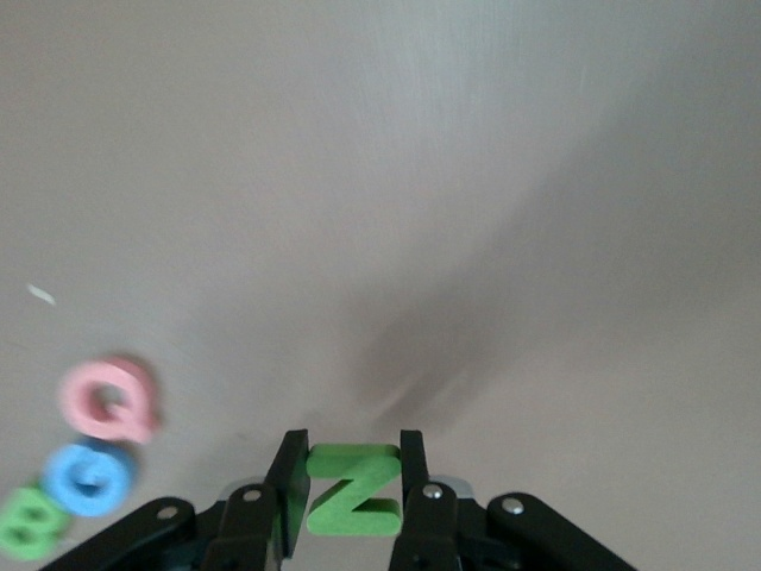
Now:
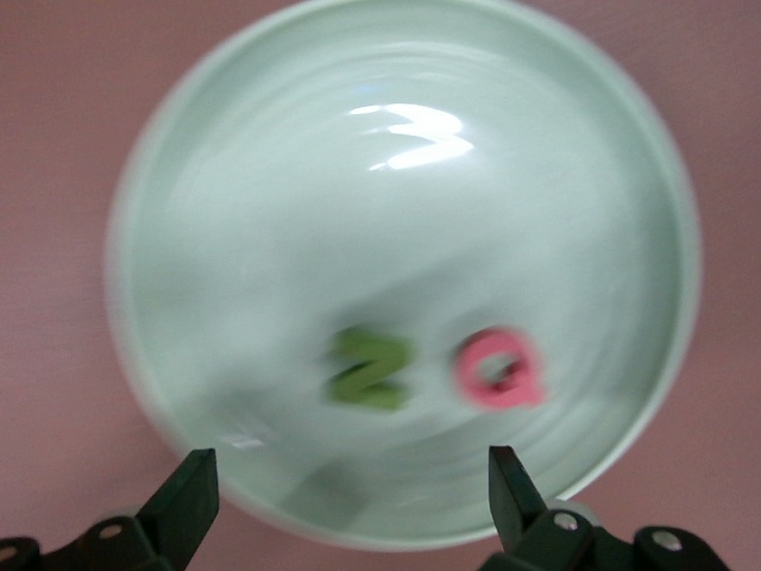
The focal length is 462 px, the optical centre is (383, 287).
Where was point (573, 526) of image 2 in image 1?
on the gripper
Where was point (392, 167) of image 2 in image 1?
out of view
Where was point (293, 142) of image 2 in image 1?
out of view
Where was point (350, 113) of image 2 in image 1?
out of view
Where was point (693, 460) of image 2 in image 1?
out of view
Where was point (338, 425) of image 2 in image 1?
out of view
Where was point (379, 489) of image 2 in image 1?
out of view
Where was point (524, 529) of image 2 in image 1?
on the gripper
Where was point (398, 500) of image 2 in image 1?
out of view
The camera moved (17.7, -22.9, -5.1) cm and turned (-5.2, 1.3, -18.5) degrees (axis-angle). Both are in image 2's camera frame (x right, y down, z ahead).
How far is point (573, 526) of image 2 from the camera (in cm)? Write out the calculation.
In image 1: it moves with the camera, so can't triangulate
Depth ≈ 10.1 cm
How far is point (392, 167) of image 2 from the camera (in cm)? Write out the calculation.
In image 1: out of view, so can't triangulate
Depth ≈ 16.7 cm
